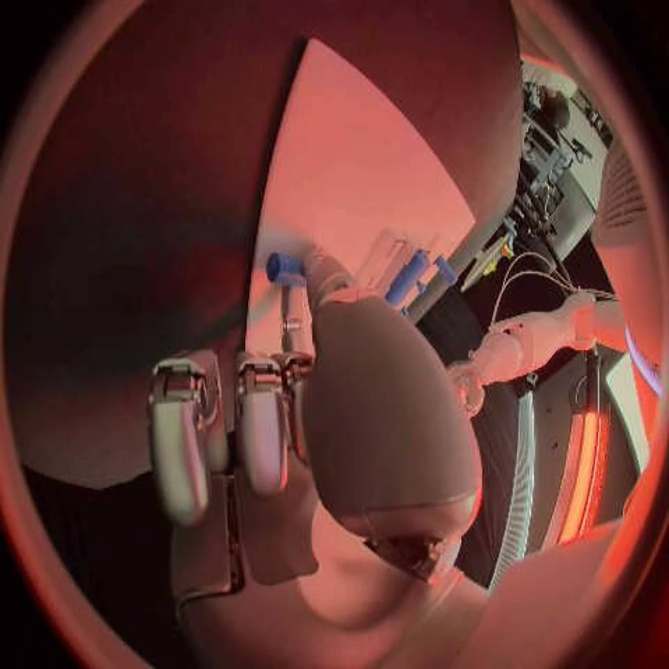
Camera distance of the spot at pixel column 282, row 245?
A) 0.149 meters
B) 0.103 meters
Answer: B)
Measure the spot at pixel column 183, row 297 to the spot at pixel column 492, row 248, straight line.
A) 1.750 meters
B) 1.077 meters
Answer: A)
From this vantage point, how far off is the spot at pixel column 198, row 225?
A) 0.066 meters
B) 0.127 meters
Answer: A)
